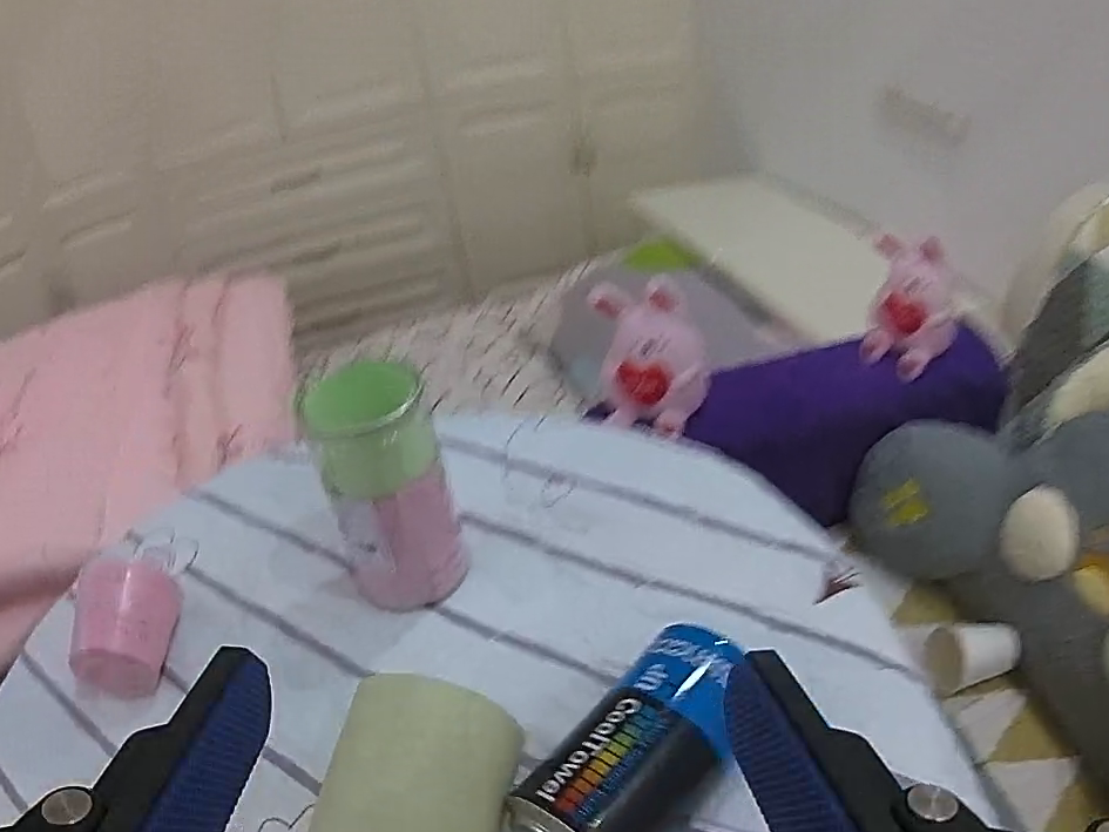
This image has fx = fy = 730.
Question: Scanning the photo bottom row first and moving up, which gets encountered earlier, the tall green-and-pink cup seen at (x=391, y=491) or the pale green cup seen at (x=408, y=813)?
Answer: the pale green cup

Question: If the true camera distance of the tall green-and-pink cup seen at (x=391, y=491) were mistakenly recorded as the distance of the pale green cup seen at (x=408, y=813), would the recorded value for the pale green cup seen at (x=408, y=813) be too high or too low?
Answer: too high

